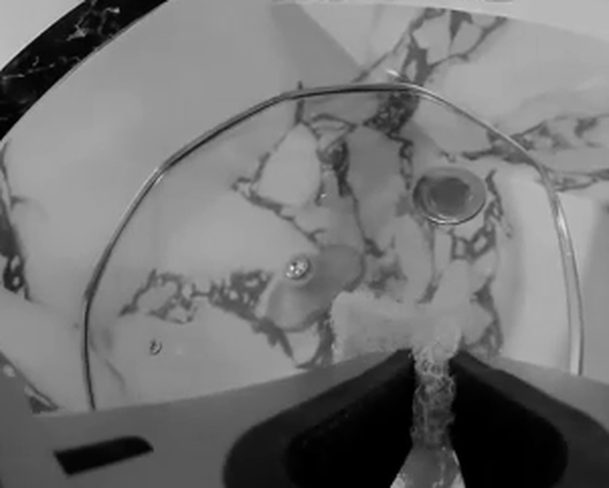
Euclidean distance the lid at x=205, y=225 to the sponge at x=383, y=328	232 millimetres
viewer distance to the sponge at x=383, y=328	110 millimetres
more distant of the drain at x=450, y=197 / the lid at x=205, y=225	The lid
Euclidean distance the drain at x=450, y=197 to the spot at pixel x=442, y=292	78 millimetres
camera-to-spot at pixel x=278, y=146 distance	326 millimetres
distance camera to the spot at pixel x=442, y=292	182 millimetres
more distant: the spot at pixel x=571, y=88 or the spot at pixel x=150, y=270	The spot at pixel x=150, y=270
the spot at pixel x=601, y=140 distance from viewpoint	116 millimetres
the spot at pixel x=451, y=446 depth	97 millimetres
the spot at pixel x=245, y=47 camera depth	256 millimetres
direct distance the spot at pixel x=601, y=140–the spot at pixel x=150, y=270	373 millimetres
